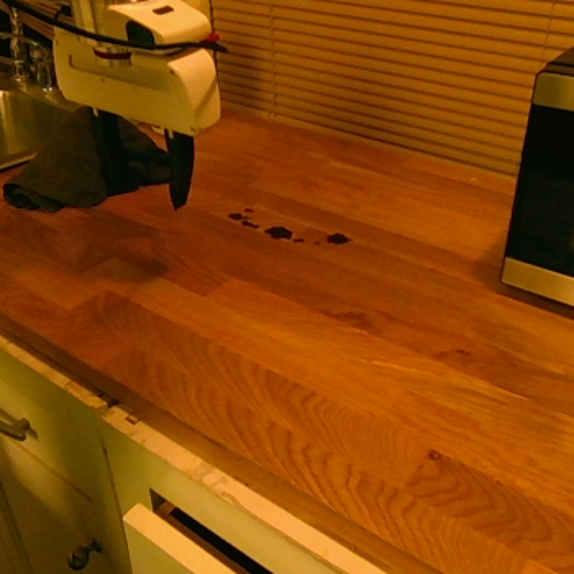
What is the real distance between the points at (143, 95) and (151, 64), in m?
0.044
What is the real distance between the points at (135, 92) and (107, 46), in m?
0.052
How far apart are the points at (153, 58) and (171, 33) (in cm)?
3.1
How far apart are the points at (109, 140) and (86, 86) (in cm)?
6.1
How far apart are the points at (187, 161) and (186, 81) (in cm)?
10.7
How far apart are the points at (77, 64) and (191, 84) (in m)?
0.159
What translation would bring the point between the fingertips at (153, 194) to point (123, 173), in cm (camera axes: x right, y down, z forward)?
-3.5, -2.5, 0.9
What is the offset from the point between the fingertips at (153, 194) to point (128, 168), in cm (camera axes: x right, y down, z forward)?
-3.1, -3.1, 1.3
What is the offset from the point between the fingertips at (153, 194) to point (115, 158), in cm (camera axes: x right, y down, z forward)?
-3.9, -3.9, -0.7
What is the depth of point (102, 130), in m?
0.695
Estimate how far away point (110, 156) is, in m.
0.709
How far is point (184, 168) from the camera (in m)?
0.663
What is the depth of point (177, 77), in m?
0.572
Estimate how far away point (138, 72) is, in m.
0.612
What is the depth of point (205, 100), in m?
0.595
